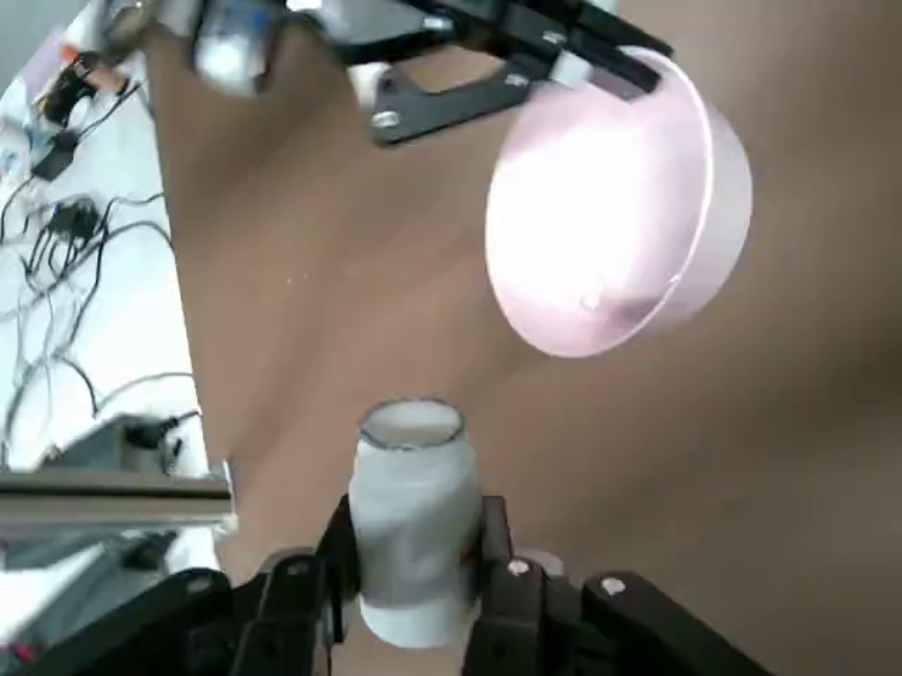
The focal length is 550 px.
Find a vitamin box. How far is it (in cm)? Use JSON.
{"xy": [413, 521], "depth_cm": 12.4}
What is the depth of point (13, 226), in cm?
106.3
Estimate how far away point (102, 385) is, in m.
0.760
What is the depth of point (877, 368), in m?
0.326
